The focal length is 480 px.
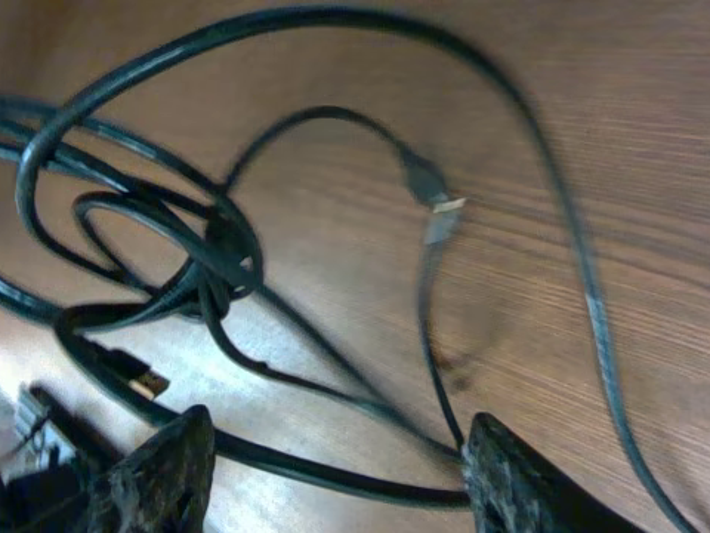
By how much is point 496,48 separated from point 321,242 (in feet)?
0.565

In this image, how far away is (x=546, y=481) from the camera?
0.214 feet

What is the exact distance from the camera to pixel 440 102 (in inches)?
12.03

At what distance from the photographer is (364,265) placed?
33.6cm

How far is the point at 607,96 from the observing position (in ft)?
0.824

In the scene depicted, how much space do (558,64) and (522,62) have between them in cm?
2.0

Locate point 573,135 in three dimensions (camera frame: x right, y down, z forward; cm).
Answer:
(11.8, -7.1, 26.0)

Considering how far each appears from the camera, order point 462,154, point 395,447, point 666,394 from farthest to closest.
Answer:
point 395,447
point 462,154
point 666,394

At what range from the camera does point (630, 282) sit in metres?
0.243

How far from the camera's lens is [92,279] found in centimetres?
55.7

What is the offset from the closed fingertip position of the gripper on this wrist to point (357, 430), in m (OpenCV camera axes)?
(0.004, 0.080, 0.241)

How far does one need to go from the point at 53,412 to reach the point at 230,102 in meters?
0.456

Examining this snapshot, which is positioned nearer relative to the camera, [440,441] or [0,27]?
[440,441]

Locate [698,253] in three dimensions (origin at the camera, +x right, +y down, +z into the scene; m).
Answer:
(0.162, -0.006, 0.227)

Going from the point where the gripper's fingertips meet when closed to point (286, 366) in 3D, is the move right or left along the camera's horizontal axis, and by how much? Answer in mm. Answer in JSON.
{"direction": "left", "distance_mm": 52}

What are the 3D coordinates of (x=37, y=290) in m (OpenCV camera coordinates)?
(-0.437, 0.034, 0.646)

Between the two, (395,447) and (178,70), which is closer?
(395,447)

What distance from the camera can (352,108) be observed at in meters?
0.345

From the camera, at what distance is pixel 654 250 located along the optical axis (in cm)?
23.8

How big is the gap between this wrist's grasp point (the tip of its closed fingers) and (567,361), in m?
0.202

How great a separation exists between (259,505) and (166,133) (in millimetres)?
359

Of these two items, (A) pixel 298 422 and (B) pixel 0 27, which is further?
(B) pixel 0 27

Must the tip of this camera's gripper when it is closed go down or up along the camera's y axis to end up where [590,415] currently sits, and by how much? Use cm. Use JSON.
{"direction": "down", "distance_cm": 4.3}

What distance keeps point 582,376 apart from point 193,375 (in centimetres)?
33.3

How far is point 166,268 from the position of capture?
0.473 m

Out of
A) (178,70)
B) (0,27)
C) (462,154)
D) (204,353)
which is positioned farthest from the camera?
(0,27)

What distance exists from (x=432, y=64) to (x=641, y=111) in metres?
0.126
